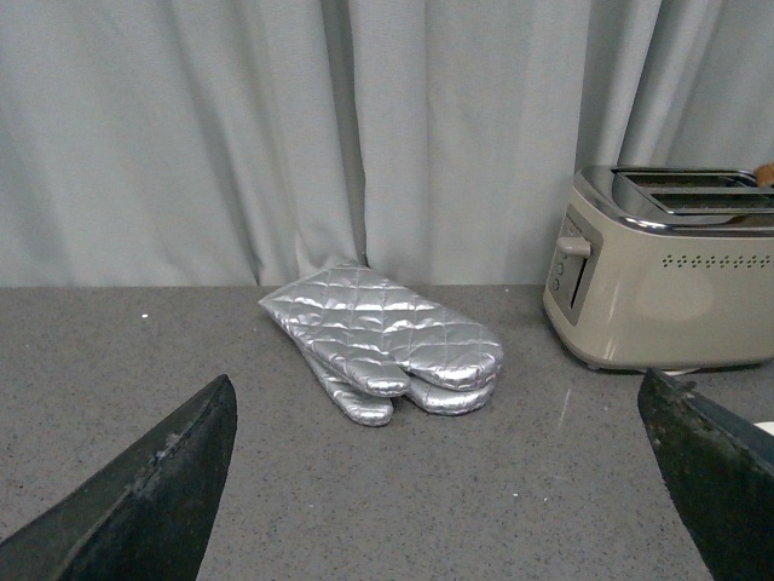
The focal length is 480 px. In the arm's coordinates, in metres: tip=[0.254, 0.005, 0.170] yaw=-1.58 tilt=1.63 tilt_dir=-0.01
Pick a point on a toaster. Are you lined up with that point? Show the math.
Toaster: at (659, 283)
Where the gripper would land, going straight down: below the image
Gap right in the image: about 0.254 m
Gap up in the image: about 0.333 m
Image right, in the arm's axes = (cos(yaw), sin(yaw)) = (cos(-1.58), sin(-1.58)) = (-0.009, -1.000)
Image up, in the arm's axes = (-sin(yaw), cos(yaw)) = (1.000, -0.009)
Move = gap right * image right + gap up * image up = 0.254 * (-0.009, -1.000) + 0.333 * (1.000, -0.009) = (0.331, -0.257) m
New position = tip + move = (0.254, 0.005) + (0.331, -0.257) = (0.585, -0.252) m
Distance to move = sqrt(0.331^2 + (-0.257)^2) = 0.419 m
Lined up (within 0.02 m)? 0.419 >= 0.02, so no
